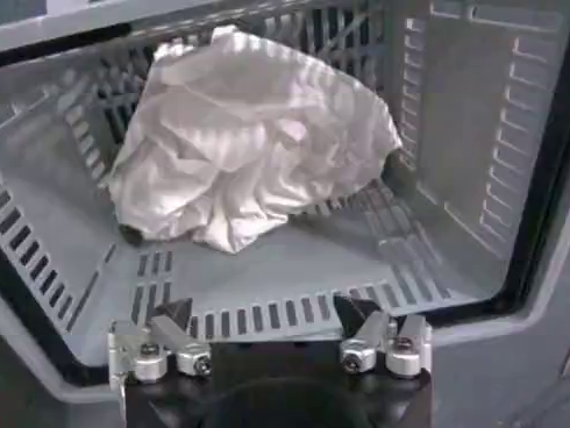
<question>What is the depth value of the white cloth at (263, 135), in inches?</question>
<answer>14.3 inches</answer>
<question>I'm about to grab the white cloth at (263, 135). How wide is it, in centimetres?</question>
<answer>26.2 centimetres</answer>
